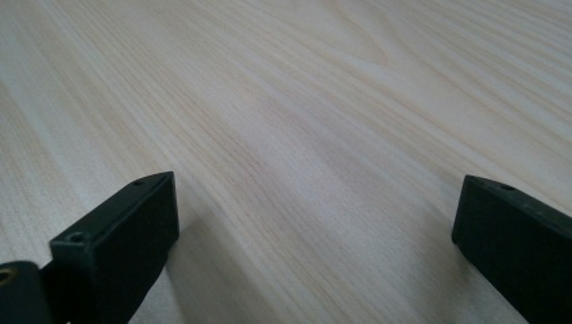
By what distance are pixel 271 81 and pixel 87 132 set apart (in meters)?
0.08

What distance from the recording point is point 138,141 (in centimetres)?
11.4

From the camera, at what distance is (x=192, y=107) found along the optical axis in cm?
12.1

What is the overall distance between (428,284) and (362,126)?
2.36 inches

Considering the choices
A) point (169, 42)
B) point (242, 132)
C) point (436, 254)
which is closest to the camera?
point (436, 254)

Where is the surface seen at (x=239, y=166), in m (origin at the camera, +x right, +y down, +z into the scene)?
(-0.017, 0.002, 0.109)

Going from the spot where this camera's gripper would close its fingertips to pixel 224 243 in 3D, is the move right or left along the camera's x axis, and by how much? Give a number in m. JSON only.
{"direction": "left", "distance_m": 0.029}

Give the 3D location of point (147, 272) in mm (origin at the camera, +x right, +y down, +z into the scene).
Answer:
(-33, 26, 70)

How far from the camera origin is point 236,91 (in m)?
0.12

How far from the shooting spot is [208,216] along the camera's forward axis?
3.93 inches

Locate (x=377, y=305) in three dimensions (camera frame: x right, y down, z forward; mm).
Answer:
(27, 43, 87)

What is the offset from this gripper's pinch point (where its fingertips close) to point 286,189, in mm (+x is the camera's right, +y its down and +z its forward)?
(-8, 3, -8)

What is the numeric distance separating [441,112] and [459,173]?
28mm

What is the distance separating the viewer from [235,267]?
9.2 cm

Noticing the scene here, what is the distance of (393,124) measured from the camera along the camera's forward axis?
0.12 m

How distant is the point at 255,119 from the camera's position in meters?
0.12

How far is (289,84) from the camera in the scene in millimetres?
127

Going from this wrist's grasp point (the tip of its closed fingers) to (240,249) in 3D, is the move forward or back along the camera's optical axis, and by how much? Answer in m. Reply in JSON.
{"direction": "back", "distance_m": 0.018}

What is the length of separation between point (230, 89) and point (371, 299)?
9.5 cm

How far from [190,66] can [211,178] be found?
5.7 centimetres

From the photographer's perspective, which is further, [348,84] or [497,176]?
[348,84]

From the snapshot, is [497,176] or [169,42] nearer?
[497,176]

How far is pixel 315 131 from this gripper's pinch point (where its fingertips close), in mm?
19

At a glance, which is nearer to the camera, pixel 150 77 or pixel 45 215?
pixel 45 215

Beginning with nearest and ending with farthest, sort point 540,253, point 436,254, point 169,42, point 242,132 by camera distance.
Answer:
point 540,253 → point 436,254 → point 242,132 → point 169,42

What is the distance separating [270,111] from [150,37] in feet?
0.24

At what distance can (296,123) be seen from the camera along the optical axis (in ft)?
0.39
